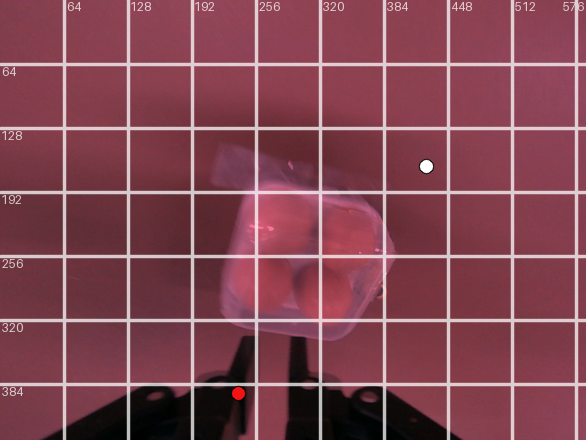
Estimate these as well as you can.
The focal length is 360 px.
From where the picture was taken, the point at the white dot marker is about 26.7cm away.
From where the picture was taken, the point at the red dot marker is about 11.8cm away.
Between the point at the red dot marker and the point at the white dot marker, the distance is 21.5cm.
